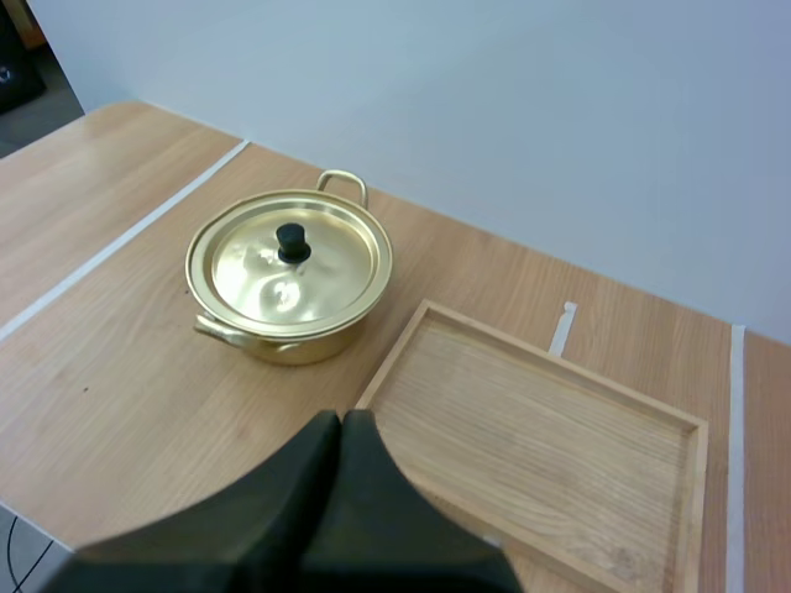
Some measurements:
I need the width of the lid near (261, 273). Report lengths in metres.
0.165 m
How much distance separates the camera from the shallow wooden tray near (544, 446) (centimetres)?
37.9 cm
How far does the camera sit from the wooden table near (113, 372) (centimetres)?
39.9 cm
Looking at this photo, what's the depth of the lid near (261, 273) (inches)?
15.2 in
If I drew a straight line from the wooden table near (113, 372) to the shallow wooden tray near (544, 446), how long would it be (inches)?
14.2 in
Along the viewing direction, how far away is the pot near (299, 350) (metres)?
0.384 m
